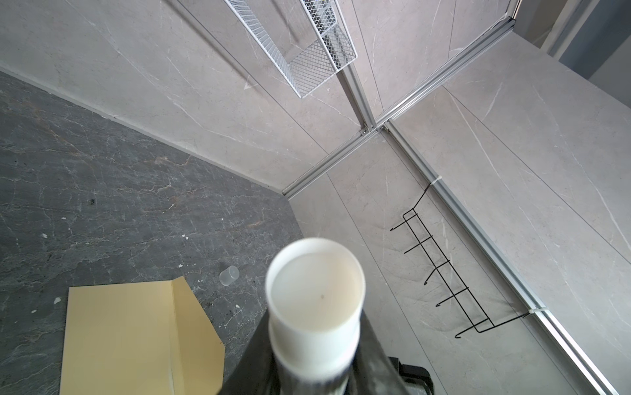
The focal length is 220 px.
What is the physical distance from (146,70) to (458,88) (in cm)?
87.7

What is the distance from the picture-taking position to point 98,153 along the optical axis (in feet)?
1.113

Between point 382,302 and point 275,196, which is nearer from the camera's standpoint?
point 382,302

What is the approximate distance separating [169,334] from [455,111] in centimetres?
90.3

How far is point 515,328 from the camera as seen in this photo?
550 mm

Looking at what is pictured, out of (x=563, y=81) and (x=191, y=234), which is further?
(x=563, y=81)

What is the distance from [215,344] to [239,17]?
39.7 centimetres

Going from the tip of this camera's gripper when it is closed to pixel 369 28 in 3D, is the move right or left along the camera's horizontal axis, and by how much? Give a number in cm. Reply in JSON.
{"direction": "right", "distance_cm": 13.1}

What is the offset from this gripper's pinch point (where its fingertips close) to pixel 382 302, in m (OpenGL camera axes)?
(0.213, -0.288, -0.603)

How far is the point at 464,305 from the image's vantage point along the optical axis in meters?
0.605

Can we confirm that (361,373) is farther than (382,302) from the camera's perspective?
No

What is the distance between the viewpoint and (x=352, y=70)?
0.564m

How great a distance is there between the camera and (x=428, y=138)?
2.479 ft

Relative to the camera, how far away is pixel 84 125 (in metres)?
0.345

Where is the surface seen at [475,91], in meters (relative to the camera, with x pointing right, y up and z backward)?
(0.529, 0.295, -0.727)

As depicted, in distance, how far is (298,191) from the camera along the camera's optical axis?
91.8 centimetres

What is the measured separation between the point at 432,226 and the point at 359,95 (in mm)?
437

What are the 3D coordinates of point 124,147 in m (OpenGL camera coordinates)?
(-0.331, 0.064, -0.382)

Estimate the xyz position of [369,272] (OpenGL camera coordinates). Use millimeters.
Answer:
(183, -264, -736)

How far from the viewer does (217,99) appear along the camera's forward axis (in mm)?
490

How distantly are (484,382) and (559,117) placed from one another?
69.0 centimetres

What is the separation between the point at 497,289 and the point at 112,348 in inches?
30.92

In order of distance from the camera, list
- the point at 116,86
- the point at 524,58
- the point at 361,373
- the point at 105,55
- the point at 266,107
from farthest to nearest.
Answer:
1. the point at 524,58
2. the point at 266,107
3. the point at 116,86
4. the point at 105,55
5. the point at 361,373

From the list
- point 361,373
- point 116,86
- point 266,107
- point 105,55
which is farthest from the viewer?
point 266,107

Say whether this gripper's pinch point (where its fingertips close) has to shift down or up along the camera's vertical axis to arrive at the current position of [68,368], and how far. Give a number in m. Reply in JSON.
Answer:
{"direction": "down", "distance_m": 0.108}

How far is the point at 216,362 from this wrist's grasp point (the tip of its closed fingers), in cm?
26.9

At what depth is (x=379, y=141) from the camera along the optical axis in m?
0.830
